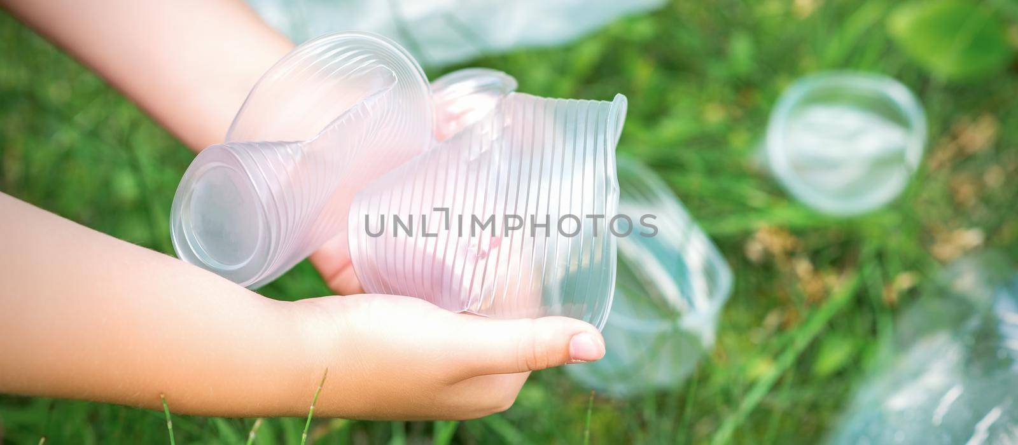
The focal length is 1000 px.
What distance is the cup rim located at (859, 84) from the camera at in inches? I'd say 20.6 inches.
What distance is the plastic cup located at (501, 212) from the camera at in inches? I'd say 10.5 inches.
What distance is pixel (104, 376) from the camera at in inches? I'd say 8.8 inches.
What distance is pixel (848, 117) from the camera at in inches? I'd say 21.6 inches.
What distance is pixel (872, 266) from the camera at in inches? I'd say 17.5 inches.
